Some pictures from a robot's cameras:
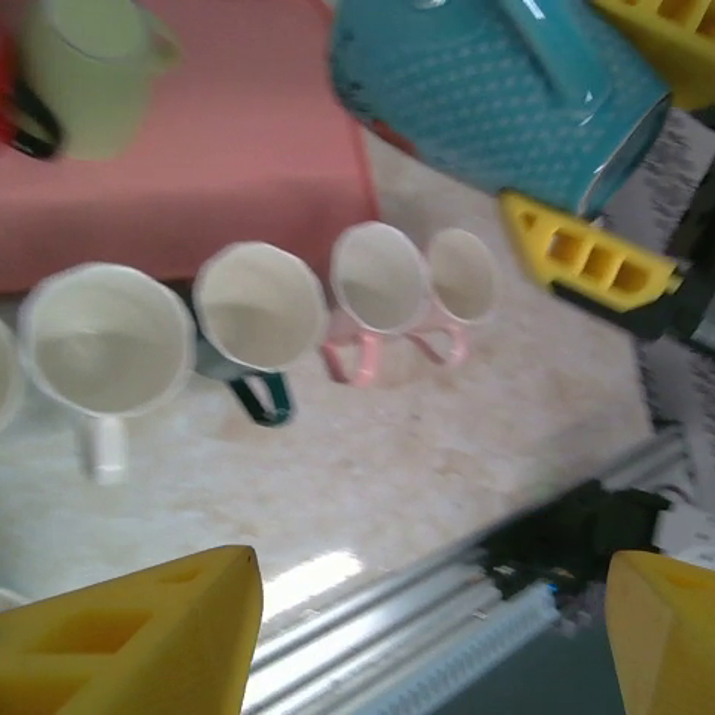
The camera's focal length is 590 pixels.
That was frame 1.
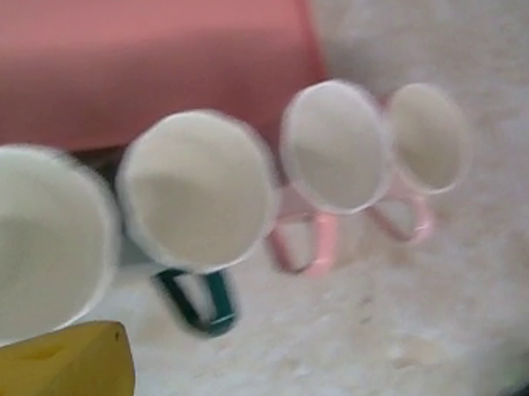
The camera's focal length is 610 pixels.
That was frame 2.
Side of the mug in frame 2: left.
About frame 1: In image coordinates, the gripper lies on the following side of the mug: left.
